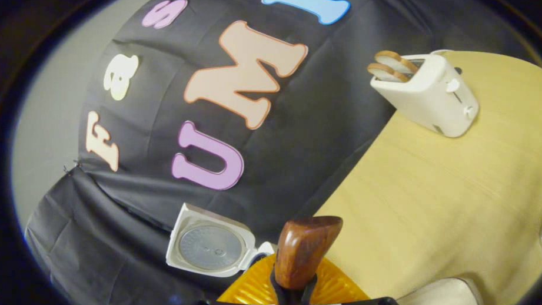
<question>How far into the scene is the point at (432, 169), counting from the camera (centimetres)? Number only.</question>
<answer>28.6</answer>
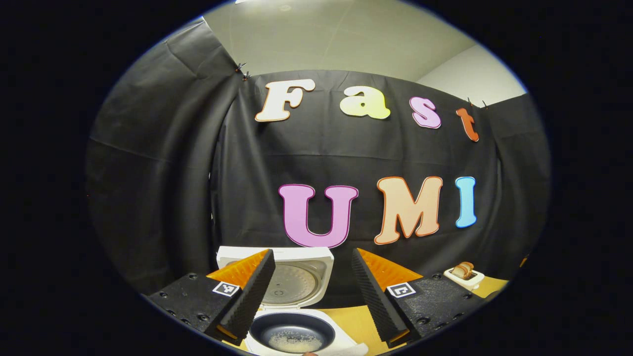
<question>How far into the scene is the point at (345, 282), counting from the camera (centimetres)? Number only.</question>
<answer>53.2</answer>
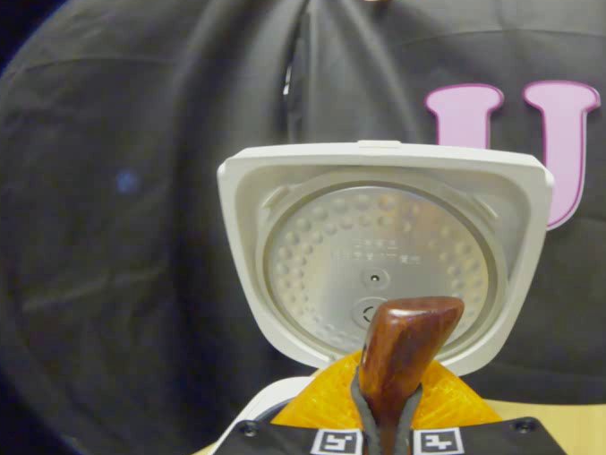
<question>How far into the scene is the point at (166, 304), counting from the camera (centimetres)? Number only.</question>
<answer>47.6</answer>
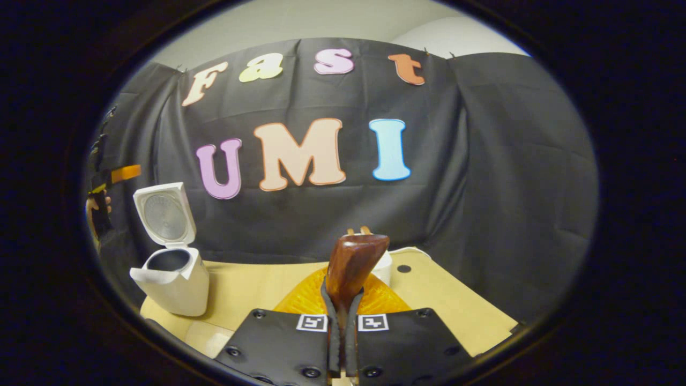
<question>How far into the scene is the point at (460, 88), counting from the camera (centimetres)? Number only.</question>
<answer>63.4</answer>
